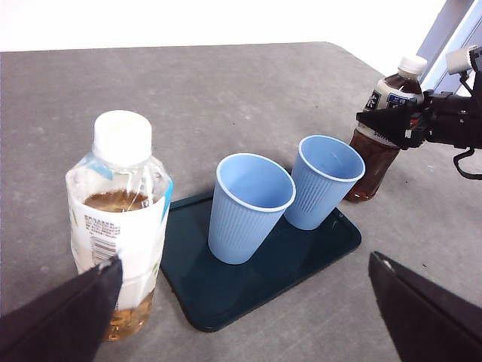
### Which is smaller in the real world: the white cap at (123, 132) or the blue cup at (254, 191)?
The white cap

### From the camera's view, compared with the dark bottle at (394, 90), is the white cap at (123, 132) right or left?
Left

### Which horizontal direction in the frame leads the blue cup to the dark bottle?
Right

### Which is true of the white cap at (123, 132) compared with the dark bottle: it is farther from the camera, or it is closer to the camera?
Closer

